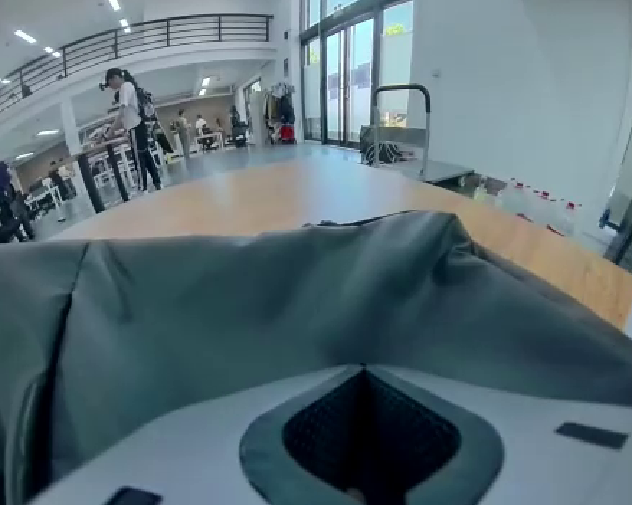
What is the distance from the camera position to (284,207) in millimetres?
408

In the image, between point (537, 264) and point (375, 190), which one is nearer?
point (537, 264)

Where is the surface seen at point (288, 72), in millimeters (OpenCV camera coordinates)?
(-838, -4352, 4477)

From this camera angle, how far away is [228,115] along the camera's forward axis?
239.42 inches

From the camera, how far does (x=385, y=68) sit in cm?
272.7

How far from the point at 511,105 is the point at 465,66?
69.7 centimetres

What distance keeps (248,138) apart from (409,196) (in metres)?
7.074

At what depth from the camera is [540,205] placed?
1355mm

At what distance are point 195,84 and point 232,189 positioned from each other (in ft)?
25.333

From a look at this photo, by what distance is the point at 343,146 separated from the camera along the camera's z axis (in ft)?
14.006

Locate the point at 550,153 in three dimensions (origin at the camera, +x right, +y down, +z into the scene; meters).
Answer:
(2.119, -0.972, 1.188)

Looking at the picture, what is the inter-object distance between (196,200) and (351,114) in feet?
13.917

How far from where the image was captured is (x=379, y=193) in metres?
0.429

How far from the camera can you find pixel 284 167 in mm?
687

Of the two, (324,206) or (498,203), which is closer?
(324,206)

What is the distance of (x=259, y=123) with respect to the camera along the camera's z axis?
549.9cm

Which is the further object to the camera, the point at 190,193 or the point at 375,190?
the point at 190,193

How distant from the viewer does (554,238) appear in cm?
22.9

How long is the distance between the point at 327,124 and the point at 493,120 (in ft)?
11.849

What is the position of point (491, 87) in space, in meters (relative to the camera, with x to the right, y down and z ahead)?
(1.700, -1.751, 1.437)

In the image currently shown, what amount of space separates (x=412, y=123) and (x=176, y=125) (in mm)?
6904

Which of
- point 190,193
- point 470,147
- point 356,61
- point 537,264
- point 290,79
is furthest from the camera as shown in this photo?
point 290,79

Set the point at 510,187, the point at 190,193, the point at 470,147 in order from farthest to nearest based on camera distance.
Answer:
the point at 470,147
the point at 510,187
the point at 190,193
